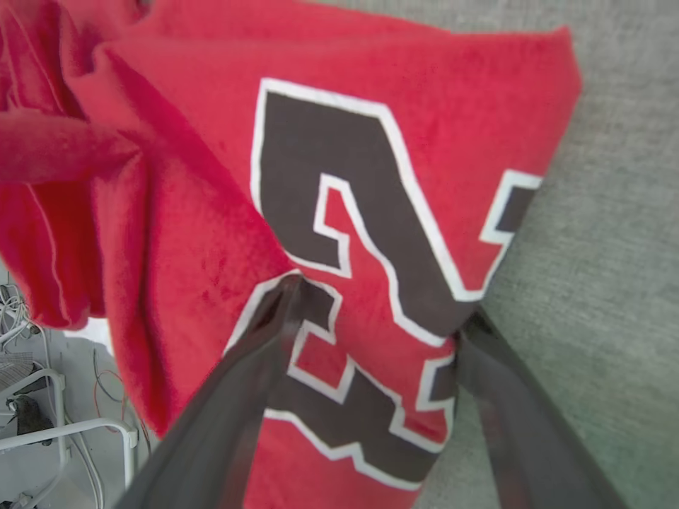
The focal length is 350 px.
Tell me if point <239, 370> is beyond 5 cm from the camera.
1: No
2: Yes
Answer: 2
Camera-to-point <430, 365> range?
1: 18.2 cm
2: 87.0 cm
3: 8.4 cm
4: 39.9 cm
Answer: 3
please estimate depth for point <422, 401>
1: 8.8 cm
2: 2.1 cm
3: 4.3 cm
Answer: 1
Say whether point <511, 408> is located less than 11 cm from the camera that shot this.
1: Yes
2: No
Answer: 1
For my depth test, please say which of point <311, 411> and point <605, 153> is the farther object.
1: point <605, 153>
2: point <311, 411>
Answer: 2
